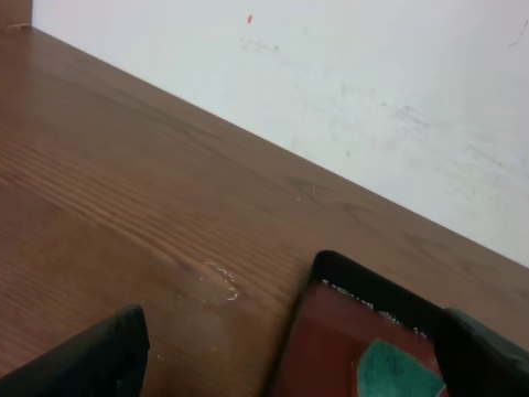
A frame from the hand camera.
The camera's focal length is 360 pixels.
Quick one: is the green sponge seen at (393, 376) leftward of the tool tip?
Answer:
Nope
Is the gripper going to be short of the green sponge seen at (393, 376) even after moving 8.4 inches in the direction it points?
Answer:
Nope
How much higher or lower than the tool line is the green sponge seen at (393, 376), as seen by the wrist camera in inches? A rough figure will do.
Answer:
7 down
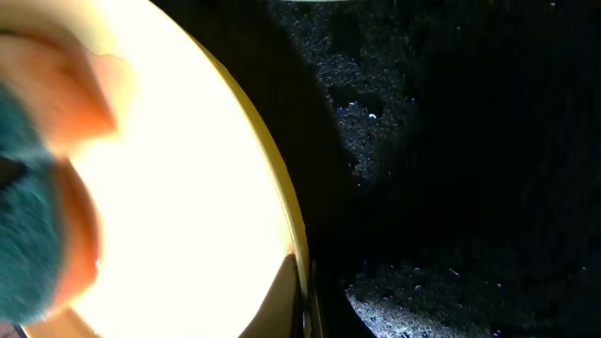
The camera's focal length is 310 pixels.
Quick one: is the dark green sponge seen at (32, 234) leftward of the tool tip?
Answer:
Yep
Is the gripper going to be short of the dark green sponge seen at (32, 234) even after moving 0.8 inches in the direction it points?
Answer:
Yep
